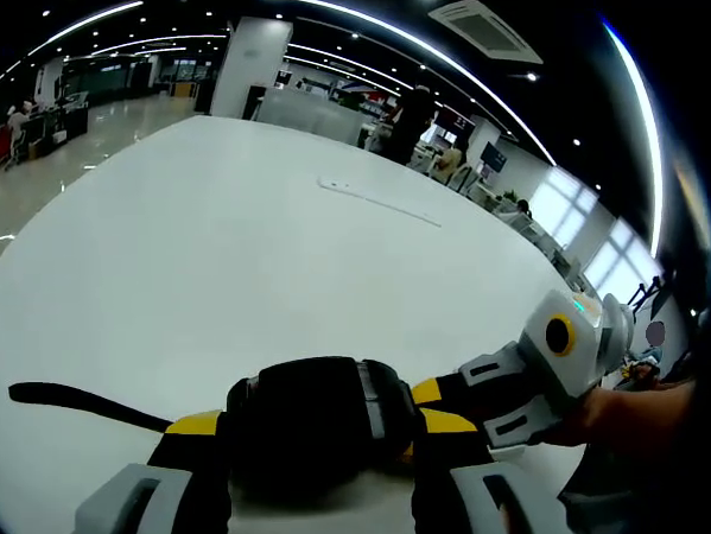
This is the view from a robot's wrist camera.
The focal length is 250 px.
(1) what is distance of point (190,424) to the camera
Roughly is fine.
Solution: 7 cm
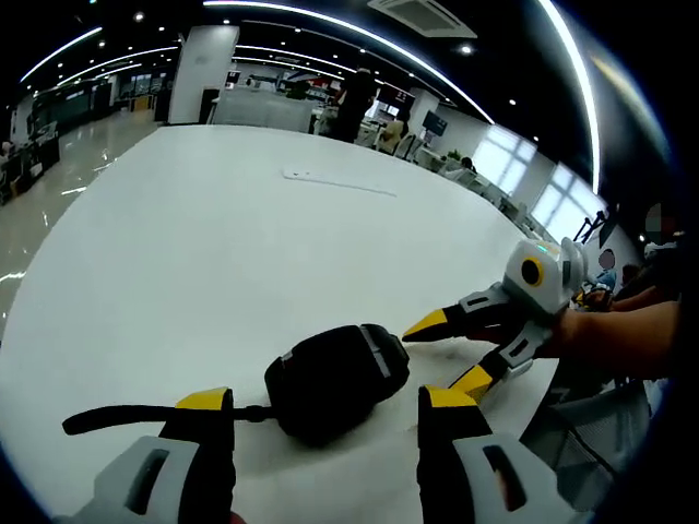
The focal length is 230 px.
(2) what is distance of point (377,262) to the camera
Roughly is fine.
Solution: 30 cm
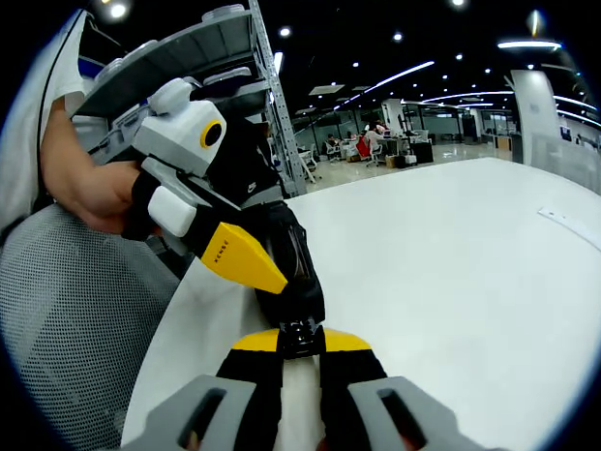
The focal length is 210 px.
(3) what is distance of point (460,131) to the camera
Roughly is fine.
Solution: 428 cm
